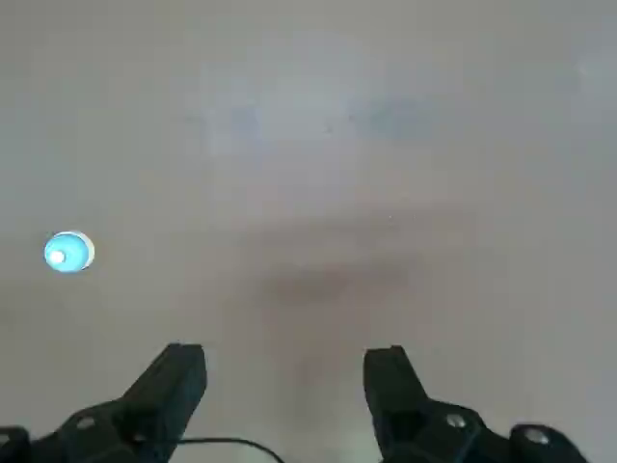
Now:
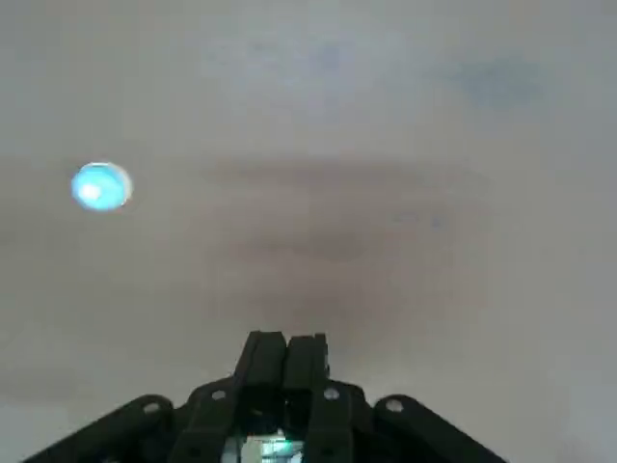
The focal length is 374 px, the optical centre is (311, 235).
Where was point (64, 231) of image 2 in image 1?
[39, 296]
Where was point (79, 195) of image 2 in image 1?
[48, 262]
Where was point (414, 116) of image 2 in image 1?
[325, 159]
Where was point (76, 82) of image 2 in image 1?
[43, 169]
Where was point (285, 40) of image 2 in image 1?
[208, 114]
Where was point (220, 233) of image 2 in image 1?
[175, 282]
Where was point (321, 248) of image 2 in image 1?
[266, 284]
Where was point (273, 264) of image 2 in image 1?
[226, 304]
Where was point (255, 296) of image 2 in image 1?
[215, 336]
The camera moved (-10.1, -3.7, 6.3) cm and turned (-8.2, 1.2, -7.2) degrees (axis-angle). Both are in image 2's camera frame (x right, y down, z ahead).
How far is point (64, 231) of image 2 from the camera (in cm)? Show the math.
Match in image 1: (39, 296)
Lens distortion: small
Corrected for the turn = (39, 296) rotated by (8.2, -1.2, 7.2) degrees = (26, 207)
Disparity in x = 26 - 64 = -38 px
Pixels from centre = 26 - 311 = -285 px
Depth = (focal length * move right - pixels from centre * move ahead) / disparity = (374 * (-10.1) - (-285) * 6.3) / (-38) = (-3777.4 - (-1795.5)) / (-38) = -1981.9 / (-38) = 52.2 cm
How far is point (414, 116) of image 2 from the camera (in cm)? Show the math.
Match in image 1: (325, 159)
Lens distortion: small
Corrected for the turn = (325, 159) rotated by (8.2, -1.2, 7.2) degrees = (331, 103)
Disparity in x = 331 - 414 = -83 px
Pixels from centre = 331 - 311 = 20 px
Depth = (focal length * move right - pixels from centre * move ahead) / disparity = (374 * (-10.1) - 20 * 6.3) / (-83) = (-3777.4 - 126) / (-83) = -3903.4 / (-83) = 47.0 cm
